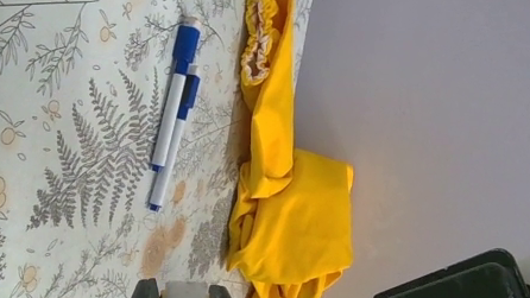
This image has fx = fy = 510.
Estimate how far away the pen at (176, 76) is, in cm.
35.9
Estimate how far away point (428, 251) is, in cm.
73.4
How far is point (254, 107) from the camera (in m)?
0.493
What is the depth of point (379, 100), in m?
0.712
